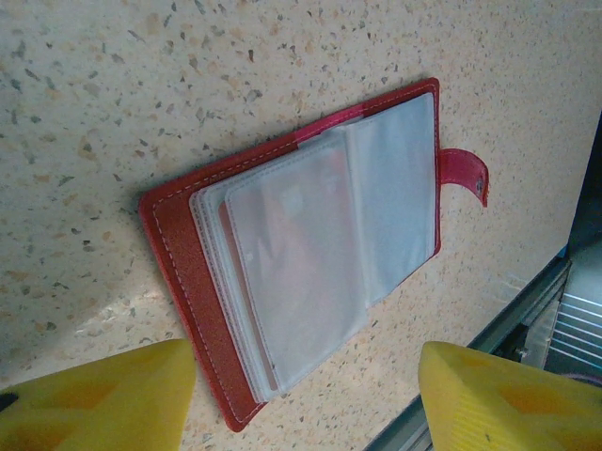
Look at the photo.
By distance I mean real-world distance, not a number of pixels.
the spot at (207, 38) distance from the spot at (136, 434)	100 mm
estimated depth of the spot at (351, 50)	144 mm
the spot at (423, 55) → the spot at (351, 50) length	54 mm
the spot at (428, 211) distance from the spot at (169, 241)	146 mm
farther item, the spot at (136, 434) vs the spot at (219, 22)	the spot at (219, 22)
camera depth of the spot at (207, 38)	105 mm
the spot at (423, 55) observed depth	178 mm
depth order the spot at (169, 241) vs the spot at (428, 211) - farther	the spot at (428, 211)
